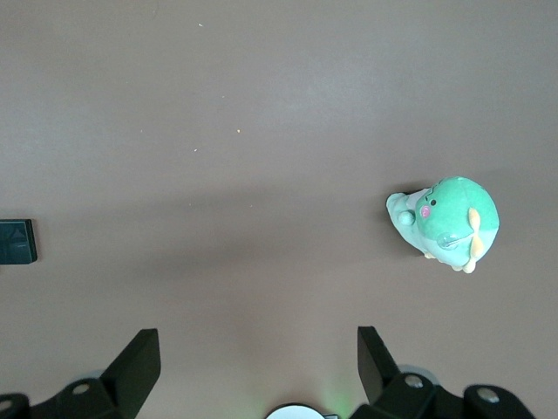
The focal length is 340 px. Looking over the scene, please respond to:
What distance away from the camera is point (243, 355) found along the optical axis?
679mm

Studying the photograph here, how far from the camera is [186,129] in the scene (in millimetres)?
582

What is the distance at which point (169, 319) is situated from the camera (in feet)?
2.18

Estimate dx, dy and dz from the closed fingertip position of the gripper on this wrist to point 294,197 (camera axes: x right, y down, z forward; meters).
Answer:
(0.034, -0.083, 0.443)

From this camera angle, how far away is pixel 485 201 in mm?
432

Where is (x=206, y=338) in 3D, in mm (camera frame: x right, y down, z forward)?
(-150, 254, 672)

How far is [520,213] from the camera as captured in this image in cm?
60.6

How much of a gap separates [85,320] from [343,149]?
1.971 ft

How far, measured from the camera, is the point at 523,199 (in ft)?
1.97

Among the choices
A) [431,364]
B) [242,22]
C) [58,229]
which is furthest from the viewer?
[431,364]

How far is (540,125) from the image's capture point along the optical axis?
571 millimetres

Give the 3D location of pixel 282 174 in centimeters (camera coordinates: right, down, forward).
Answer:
(0.3, -6.5, 59.8)

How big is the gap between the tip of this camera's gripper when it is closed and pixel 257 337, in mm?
542

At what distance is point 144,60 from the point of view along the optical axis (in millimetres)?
558

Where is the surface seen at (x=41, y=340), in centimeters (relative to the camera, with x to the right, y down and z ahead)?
(-48.6, 26.2, 67.7)

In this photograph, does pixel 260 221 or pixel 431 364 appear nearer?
pixel 260 221

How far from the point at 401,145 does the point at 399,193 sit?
8.3 centimetres

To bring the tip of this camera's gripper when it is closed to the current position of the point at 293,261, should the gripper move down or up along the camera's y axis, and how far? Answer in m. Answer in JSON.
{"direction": "down", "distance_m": 0.035}

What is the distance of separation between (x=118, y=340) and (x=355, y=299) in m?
0.48

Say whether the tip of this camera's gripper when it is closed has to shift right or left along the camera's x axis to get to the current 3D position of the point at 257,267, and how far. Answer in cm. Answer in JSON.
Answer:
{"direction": "left", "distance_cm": 3.4}

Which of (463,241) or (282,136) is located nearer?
(463,241)

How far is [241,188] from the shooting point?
60.5 cm

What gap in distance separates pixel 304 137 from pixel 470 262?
0.32 m

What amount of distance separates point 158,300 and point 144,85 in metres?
0.40

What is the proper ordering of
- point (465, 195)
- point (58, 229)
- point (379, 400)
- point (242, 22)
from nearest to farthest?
1. point (379, 400)
2. point (465, 195)
3. point (242, 22)
4. point (58, 229)

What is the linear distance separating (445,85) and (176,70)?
0.45m

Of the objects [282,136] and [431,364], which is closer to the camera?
[282,136]
